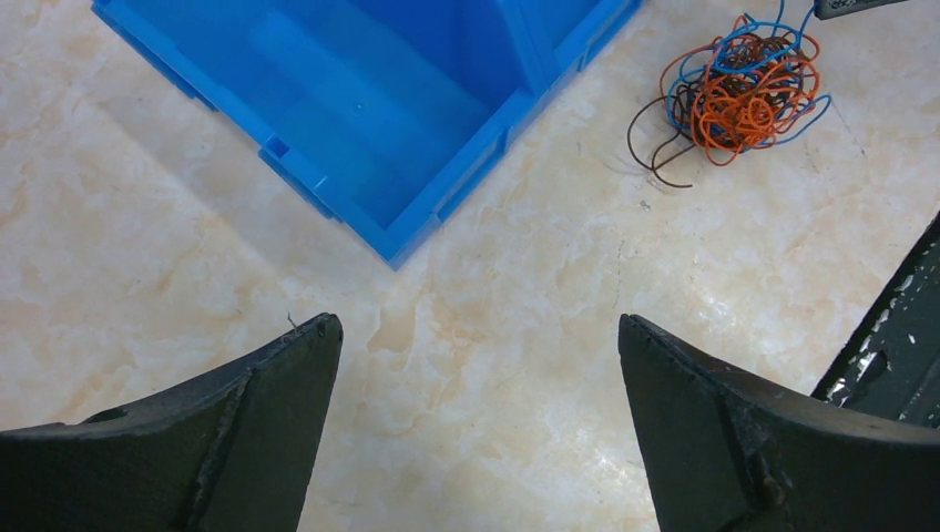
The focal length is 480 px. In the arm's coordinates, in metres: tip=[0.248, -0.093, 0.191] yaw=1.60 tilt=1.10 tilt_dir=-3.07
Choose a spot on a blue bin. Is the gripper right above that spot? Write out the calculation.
Blue bin: pixel (382, 93)
Where the gripper would land: (498, 354)
Gap right in the image ≈ -0.085 m
Gap up in the image ≈ 0.194 m
Image right, in the arm's axes = (cos(yaw), sin(yaw)) = (cos(1.60), sin(1.60)) = (-0.029, 1.000)
Image up, in the arm's axes = (-sin(yaw), cos(yaw)) = (-1.000, -0.029)
Move = gap right × image right + gap up × image up = -0.085 × (-0.029, 1.000) + 0.194 × (-1.000, -0.029) = (-0.192, -0.091) m
New position = tip + move = (0.248, -0.093) + (-0.192, -0.091) = (0.056, -0.184) m
Distance to move = √((-0.192)² + (-0.091)²) = 0.212 m
Lined up (within 0.02 m)? 0.212 ≥ 0.02, so no
